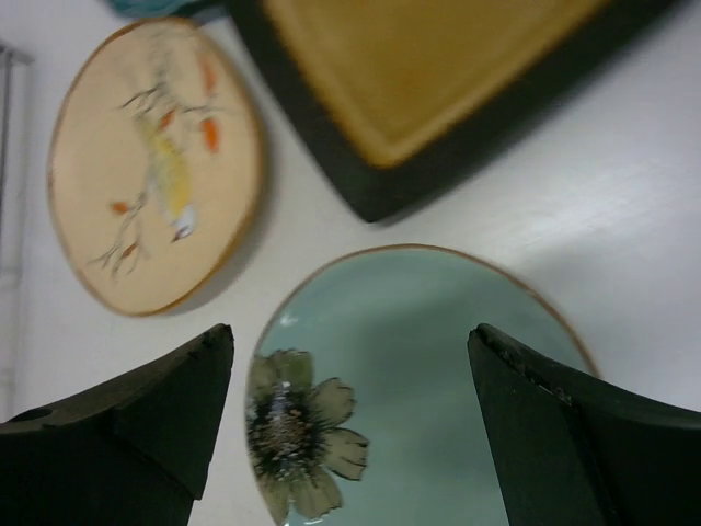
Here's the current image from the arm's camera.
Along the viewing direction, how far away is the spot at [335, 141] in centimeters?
23.7 cm
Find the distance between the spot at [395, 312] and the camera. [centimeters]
23.9 cm
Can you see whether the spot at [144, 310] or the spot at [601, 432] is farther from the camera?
the spot at [144, 310]
